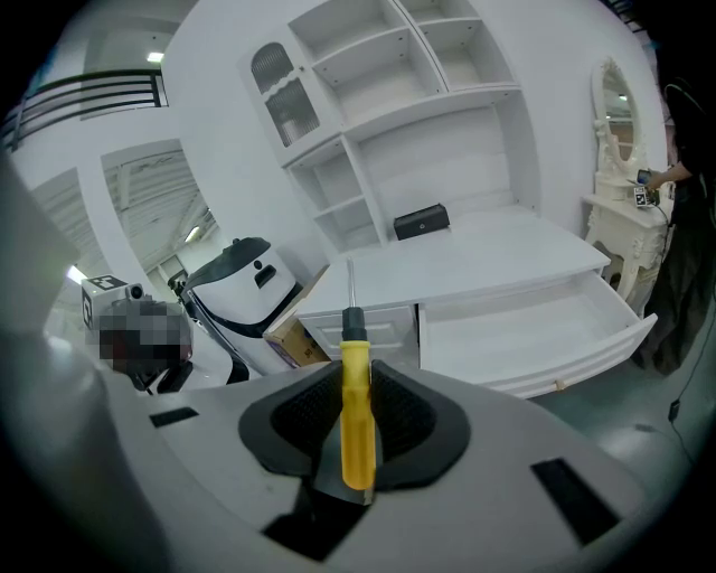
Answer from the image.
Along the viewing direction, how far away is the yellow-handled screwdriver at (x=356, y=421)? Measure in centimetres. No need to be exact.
The depth is 10 centimetres.
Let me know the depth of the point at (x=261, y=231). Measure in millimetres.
1111 millimetres.
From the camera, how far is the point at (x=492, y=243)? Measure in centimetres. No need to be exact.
Around 45 centimetres.
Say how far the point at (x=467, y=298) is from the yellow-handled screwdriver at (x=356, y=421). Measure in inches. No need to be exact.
Best guess: 15 inches.
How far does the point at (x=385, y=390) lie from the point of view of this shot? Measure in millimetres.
About 91 millimetres.
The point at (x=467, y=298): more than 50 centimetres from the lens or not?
no
